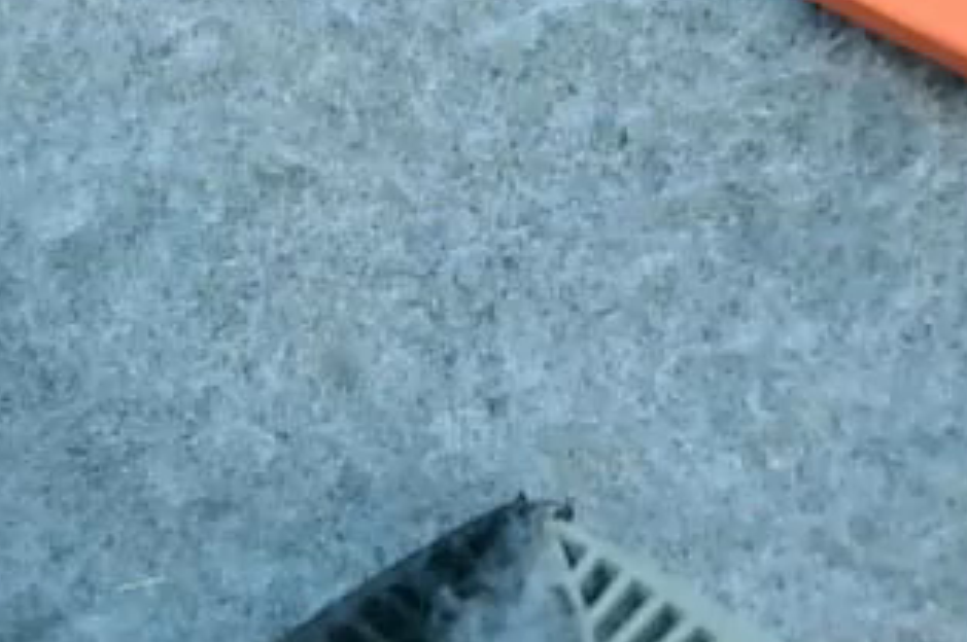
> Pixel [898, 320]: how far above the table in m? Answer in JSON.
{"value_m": 0.000}
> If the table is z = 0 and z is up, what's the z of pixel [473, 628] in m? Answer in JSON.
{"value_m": 0.028}
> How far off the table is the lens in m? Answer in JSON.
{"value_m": 0.135}
